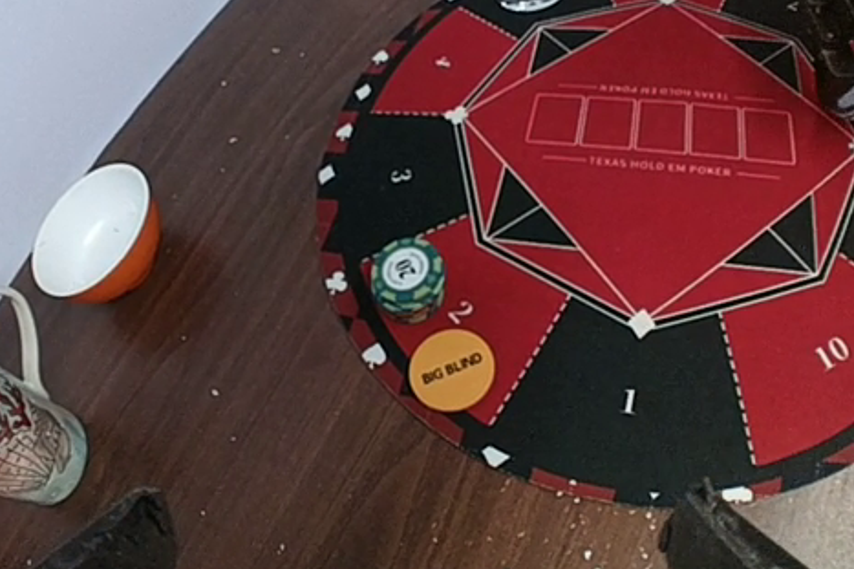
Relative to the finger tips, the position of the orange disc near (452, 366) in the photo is higher.
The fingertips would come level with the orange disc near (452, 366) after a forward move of 20.7 cm.
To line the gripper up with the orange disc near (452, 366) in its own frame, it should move 1.7 cm right and 12.9 cm down.
